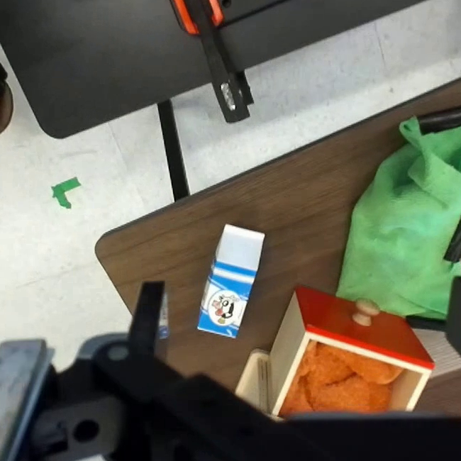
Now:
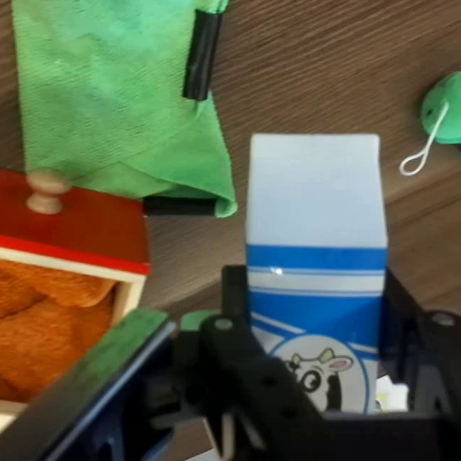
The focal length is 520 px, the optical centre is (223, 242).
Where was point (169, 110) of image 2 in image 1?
[433, 266]
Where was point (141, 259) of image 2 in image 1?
[427, 359]
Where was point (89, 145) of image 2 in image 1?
[379, 283]
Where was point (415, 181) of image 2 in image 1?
out of view
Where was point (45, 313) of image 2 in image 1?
[355, 385]
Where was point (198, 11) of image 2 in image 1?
out of view
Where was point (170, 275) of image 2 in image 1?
hidden
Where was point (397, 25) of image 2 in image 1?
out of view
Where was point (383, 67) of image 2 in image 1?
out of view
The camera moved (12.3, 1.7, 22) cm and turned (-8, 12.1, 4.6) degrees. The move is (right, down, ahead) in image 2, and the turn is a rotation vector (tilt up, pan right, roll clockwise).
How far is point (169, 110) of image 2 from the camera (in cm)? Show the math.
In image 1: (433, 266)
Lens distortion: small
With the camera's turn undone = (433, 266) rotated by (8, -12.1, -4.6) degrees = (313, 182)
Shift in x = 313 − 169 = 144 px
Pixels from centre = 313 − 223 = 90 px
Depth = (focal length × move right − pixels from centre × move ahead) / shift = (520 × 12.3 − 90 × 22) / 144 = (6396 − 1980) / 144 = 4416 / 144 = 30.7 cm
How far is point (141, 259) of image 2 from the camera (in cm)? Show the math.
In image 1: (427, 359)
Lens distortion: small
With the camera's turn undone = (427, 359) rotated by (8, -12.1, -4.6) degrees = (311, 269)
Shift in x = 311 − 141 = 170 px
Pixels from centre = 311 − 223 = 88 px
Depth = (focal length × move right − pixels from centre × move ahead) / shift = (520 × 12.3 − 88 × 22) / 170 = (6396 − 1936) / 170 = 4460 / 170 = 26.2 cm
